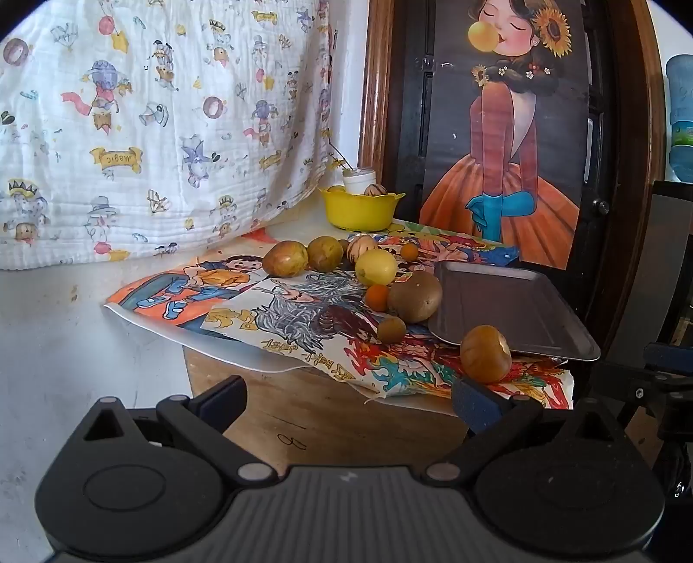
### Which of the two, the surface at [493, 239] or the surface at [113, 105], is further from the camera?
The surface at [493, 239] is the more distant one.

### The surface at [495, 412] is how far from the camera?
The camera is 9.5 cm from the surface at [495, 412].

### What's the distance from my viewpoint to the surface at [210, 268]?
Approximately 46.2 cm.

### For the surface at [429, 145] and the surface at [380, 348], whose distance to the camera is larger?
The surface at [429, 145] is the more distant one.

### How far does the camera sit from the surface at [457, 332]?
Maybe 33.3 cm.

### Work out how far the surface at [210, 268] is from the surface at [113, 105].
Best guess: 28.7 cm.

